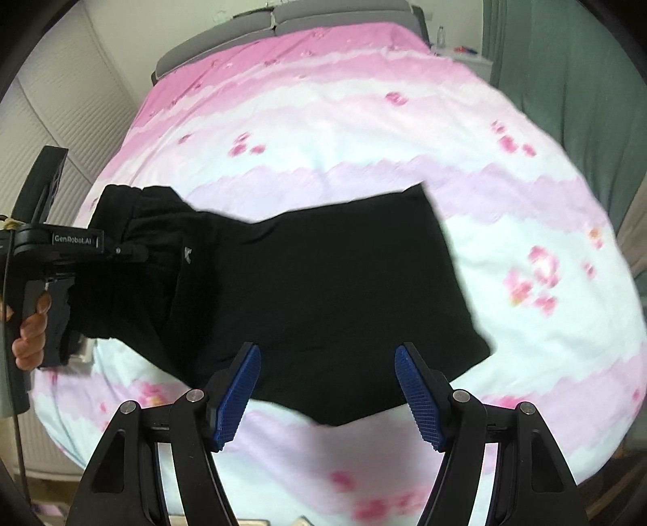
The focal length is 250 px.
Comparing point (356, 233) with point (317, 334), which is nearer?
point (317, 334)

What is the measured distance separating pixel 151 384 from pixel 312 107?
0.674m

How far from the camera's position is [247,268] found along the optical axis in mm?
338

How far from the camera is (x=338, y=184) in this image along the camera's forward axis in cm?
39.5

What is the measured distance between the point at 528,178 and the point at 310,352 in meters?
0.501

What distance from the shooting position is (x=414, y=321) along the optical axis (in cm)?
27.3

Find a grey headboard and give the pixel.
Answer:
[283,15]

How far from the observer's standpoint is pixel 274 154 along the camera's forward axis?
43.9cm

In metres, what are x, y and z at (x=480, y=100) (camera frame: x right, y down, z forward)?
(0.396, -0.453, 0.424)

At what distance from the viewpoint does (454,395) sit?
0.071 m

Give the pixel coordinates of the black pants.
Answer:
(324,283)

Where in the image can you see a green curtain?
(566,101)

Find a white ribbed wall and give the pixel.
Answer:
(60, 121)

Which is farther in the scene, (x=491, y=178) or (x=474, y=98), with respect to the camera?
(x=474, y=98)

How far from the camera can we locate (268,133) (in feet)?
1.555

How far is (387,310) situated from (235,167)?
0.395 metres

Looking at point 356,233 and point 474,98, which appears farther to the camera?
point 474,98

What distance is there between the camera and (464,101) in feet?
1.423

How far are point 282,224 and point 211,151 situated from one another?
12.89 inches

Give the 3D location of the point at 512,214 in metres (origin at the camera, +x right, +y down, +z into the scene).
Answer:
(0.313, -0.107, 0.323)

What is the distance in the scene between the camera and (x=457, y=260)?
1.046ft
